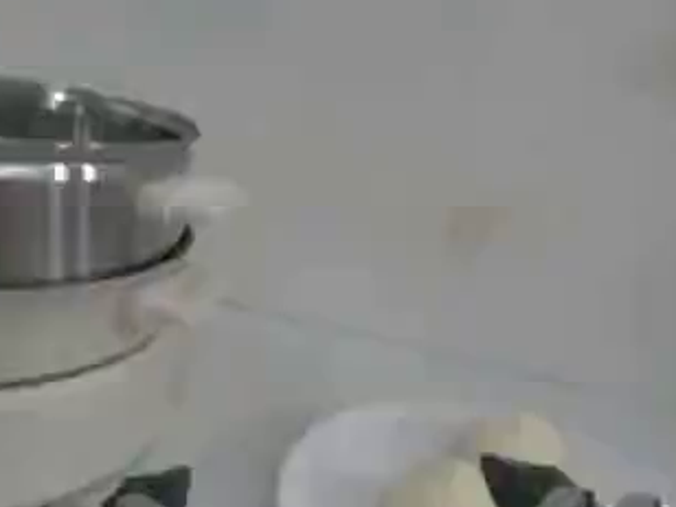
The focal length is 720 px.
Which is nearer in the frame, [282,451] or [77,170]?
[77,170]

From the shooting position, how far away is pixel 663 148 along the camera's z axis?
2.314ft

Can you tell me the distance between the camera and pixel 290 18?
71.9 cm

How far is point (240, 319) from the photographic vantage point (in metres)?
0.764

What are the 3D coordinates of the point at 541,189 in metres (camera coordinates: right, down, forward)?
(0.200, -0.062, 0.727)

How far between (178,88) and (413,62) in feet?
0.798

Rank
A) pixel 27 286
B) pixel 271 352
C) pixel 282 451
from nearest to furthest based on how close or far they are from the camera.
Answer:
1. pixel 27 286
2. pixel 282 451
3. pixel 271 352

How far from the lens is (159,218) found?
415mm

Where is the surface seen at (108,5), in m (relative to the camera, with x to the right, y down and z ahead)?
(-0.237, -0.253, 0.742)

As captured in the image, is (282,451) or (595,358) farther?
(595,358)

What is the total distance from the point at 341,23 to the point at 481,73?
145 mm

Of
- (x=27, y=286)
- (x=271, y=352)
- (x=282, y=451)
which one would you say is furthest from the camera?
(x=271, y=352)

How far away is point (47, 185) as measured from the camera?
35.8 cm

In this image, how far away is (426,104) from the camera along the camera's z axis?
721 mm

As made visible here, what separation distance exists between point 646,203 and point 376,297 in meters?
0.283

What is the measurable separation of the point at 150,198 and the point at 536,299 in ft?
1.546

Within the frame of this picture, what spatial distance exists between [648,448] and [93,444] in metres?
0.504

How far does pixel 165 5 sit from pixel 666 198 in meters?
0.533

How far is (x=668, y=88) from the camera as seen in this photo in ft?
2.274

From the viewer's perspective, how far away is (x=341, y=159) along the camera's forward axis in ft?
2.442

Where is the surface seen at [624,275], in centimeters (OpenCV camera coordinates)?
(28.8, 2.3, 73.5)

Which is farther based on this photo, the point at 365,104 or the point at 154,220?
the point at 365,104

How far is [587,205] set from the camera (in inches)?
28.53
